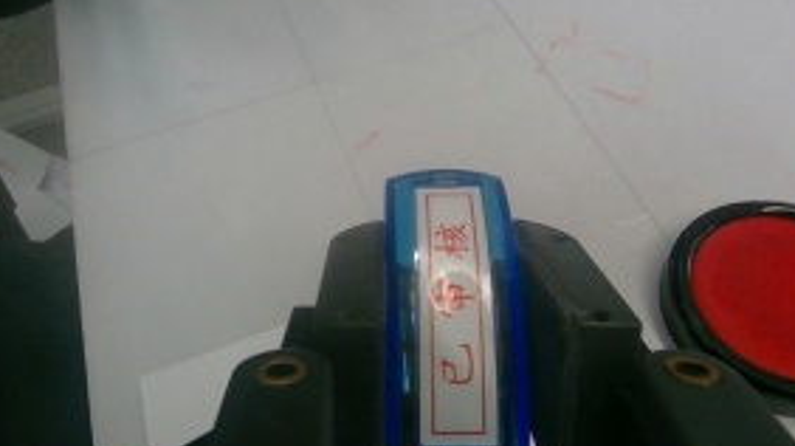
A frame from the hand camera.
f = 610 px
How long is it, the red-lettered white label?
3.8 centimetres

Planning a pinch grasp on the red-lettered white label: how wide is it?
1.0 centimetres

